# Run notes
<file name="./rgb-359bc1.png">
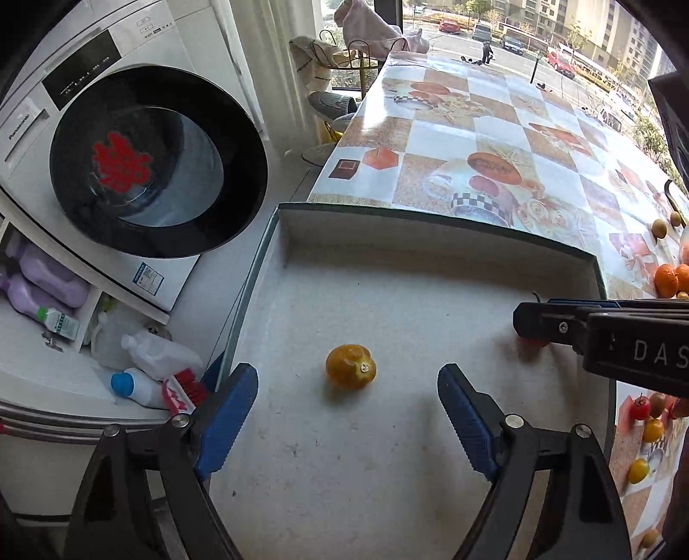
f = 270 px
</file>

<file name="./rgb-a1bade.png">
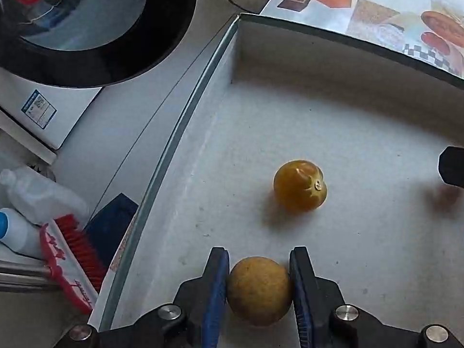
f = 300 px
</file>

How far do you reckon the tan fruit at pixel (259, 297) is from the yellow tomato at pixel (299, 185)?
0.05 m
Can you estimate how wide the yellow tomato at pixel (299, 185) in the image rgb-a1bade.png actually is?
0.02 m
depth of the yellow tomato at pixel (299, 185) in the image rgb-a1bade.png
0.12 m
